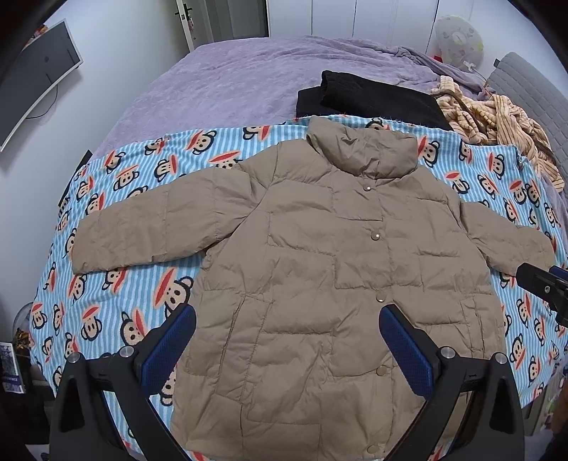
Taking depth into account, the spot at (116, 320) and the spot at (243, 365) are 26 cm apart.
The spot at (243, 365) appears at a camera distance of 26 cm.
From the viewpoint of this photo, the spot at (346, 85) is 44 cm away.
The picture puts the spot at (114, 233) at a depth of 35 cm.
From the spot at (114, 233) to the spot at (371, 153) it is 55 cm.
